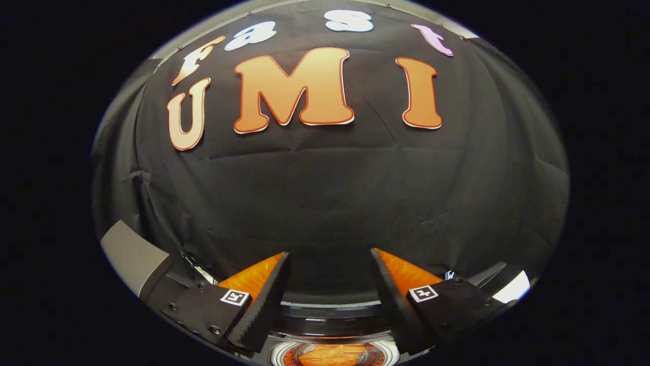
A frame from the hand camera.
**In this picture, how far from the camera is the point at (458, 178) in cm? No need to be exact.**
50

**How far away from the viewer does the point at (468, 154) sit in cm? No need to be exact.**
46

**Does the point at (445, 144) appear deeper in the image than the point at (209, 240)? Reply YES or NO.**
NO

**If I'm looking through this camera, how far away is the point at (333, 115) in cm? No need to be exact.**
43

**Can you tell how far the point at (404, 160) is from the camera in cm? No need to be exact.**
48

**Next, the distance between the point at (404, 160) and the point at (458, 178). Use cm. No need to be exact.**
27

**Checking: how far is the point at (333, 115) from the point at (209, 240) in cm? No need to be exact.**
85

